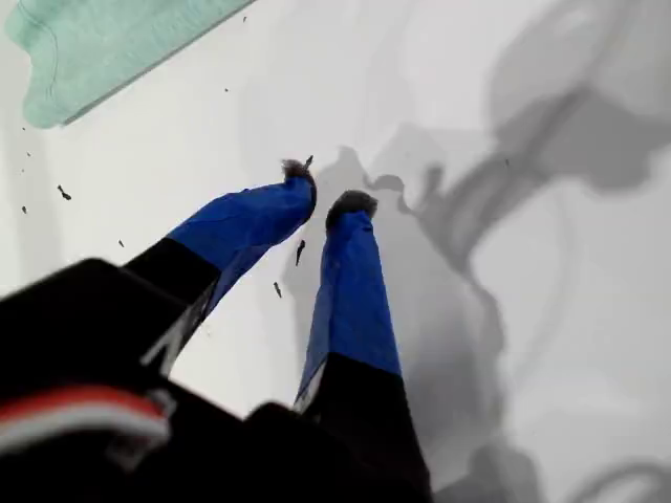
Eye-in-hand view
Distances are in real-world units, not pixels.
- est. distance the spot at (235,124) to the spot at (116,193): 80 millimeters
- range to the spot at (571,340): 176 millimeters
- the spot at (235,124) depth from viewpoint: 224 millimeters
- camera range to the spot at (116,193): 261 millimeters
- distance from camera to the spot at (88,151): 265 millimeters
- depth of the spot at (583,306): 173 millimeters
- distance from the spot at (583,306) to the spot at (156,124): 197 millimeters
